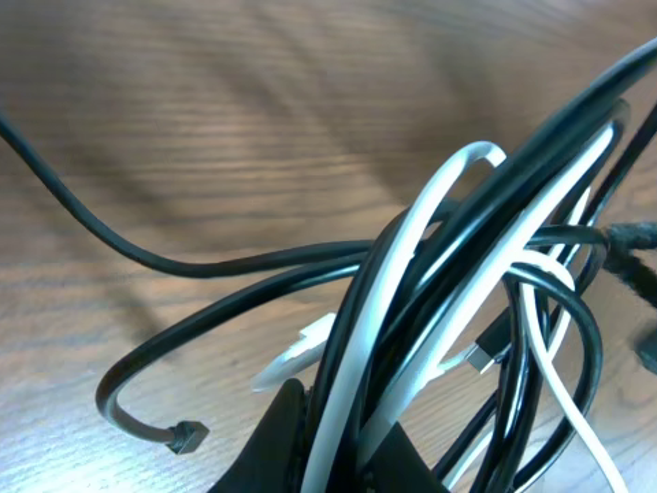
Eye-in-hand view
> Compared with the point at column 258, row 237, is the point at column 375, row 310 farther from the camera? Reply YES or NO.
NO
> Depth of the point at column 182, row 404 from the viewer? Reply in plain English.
In this image, the depth of the point at column 182, row 404 is roughly 22.0cm.
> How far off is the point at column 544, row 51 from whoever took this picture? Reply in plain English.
The range from the camera to the point at column 544, row 51 is 45.9cm.
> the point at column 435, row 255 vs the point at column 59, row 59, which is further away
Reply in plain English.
Of the point at column 435, row 255 and the point at column 59, row 59, the one farther from the camera is the point at column 59, row 59.
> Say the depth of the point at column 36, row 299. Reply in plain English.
The distance between the lens and the point at column 36, row 299 is 19.1cm.
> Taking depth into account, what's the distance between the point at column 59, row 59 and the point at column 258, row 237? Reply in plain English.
The point at column 59, row 59 and the point at column 258, row 237 sit about 12.8cm from each other.
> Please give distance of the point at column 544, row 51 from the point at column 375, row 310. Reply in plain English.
Between the point at column 544, row 51 and the point at column 375, row 310, the distance is 49.1cm.
